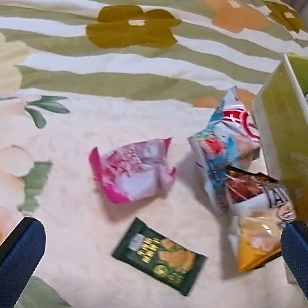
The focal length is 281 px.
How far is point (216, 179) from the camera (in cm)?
31.1
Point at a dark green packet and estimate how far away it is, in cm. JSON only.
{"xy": [160, 257], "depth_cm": 29.5}
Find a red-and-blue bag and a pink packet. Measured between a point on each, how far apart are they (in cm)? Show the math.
Red-and-blue bag: at (226, 141), depth ≈ 31.5 cm
Pink packet: at (133, 170), depth ≈ 30.1 cm
Difference across the image ≈ 10.9 cm
Depth difference = 31.5 − 30.1 = 1.4 cm
Distance = √(difference across the image² + depth difference²) = √(10.9² + 1.4²) = 11.0 cm
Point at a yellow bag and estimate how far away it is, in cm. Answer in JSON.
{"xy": [258, 239], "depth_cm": 27.6}
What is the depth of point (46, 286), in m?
0.251
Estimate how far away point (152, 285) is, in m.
0.283
